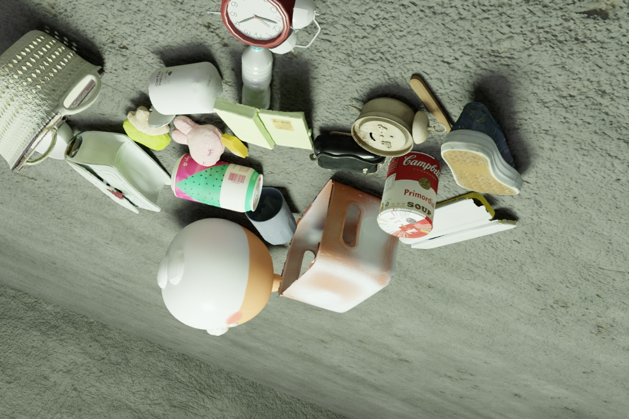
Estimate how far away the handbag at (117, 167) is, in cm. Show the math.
Endpoints: (70, 140), (160, 210)
Real span ≈ 23.5 cm
Apparent span = √((160 − 70)² + (210 − 140)²) = 114 px
Focal length ≈ 530 px
Distance = focal length × real span ÷ apparent span = 530 × 23.5 ÷ 114 = 109.3 cm
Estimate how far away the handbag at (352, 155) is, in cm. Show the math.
Endpoints: (313, 149), (385, 158)
Real span ≈ 12.0 cm
Apparent span = √((385 − 313)² + (158 − 149)²) = 73 px
Distance = focal length × real span ÷ apparent span = 530 × 12.0 ÷ 73 = 87.1 cm
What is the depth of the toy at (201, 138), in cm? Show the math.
Endpoints: (171, 133), (224, 151)
Real span ≈ 10.1 cm
Apparent span = √((224 − 171)² + (151 − 133)²) = 56 px
Distance = focal length × real span ÷ apparent span = 530 × 10.1 ÷ 56 = 95.6 cm
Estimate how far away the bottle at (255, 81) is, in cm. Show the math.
Endpoints: (258, 47), (254, 107)
Real span ≈ 8.8 cm
Apparent span = √((258 − 254)² + (107 − 47)²) = 60 px
Distance = focal length × real span ÷ apparent span = 530 × 8.8 ÷ 60 = 77.7 cm
